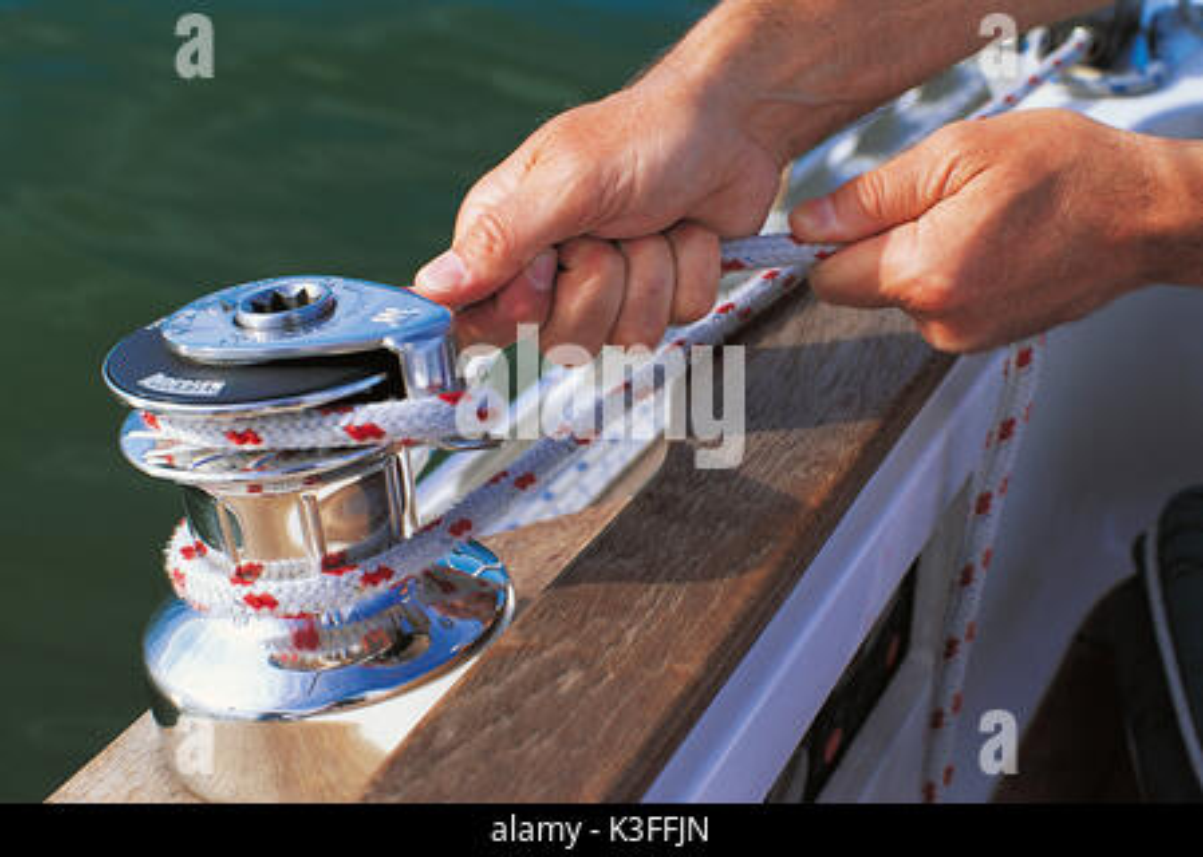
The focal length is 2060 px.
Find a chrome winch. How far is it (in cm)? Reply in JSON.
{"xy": [298, 534], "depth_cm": 66.6}
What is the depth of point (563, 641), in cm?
68.1
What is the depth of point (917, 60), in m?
0.971
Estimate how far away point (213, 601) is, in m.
0.674
